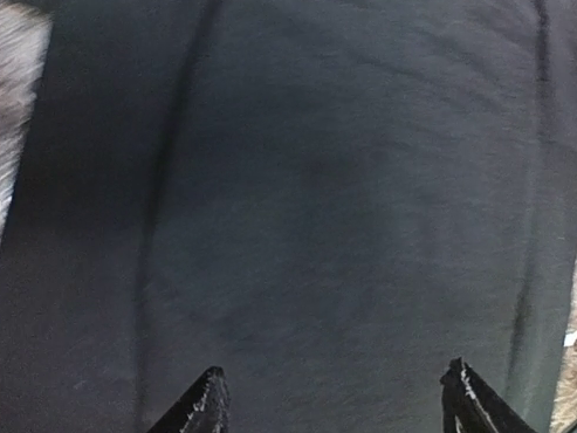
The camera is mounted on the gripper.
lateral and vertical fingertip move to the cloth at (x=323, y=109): left 0.6 cm / up 2.7 cm
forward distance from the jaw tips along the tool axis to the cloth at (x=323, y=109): 16.0 cm
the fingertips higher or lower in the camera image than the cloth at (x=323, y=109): lower
